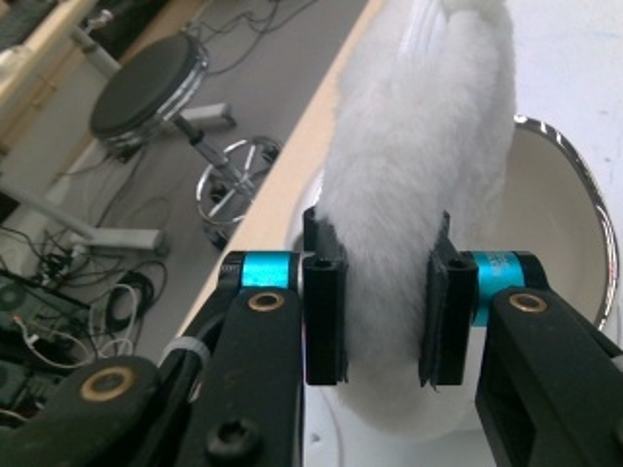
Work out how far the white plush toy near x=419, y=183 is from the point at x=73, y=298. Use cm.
159.8 centimeters
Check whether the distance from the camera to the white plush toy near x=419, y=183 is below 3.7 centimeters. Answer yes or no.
No
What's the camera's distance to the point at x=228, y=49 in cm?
204.0 centimeters
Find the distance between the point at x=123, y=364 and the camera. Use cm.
6.5 centimeters
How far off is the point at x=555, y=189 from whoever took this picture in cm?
17.7 centimeters
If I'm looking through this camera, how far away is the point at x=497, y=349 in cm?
7.1 centimeters
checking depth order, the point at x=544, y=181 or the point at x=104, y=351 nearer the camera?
The point at x=544, y=181
